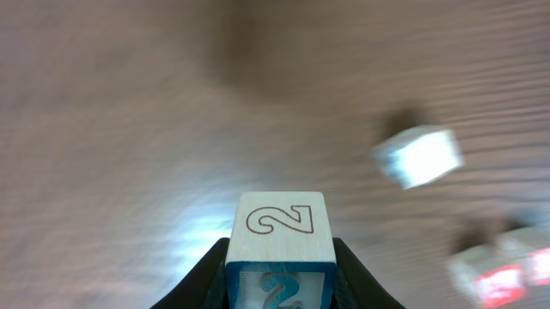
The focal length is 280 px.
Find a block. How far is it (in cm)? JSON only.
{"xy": [281, 257], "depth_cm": 7.4}
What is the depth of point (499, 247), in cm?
22.6
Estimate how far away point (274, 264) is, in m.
0.073
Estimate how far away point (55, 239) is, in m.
0.200
